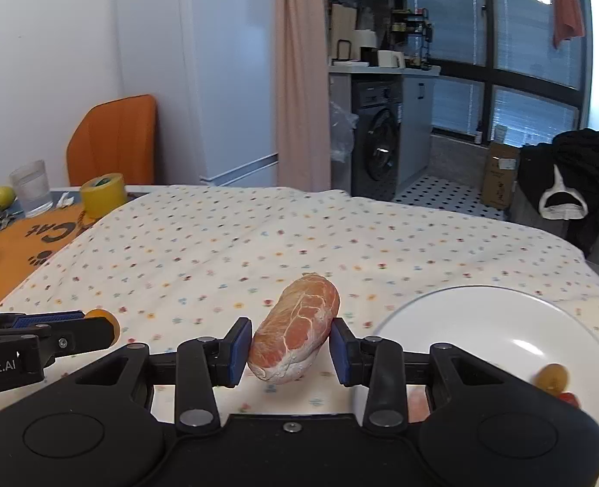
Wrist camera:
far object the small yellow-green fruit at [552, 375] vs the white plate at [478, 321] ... white plate
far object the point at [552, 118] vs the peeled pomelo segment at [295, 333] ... point at [552, 118]
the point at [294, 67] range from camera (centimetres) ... 105
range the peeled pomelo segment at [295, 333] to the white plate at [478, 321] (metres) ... 0.17
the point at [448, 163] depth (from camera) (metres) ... 2.46
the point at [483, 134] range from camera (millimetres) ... 2198
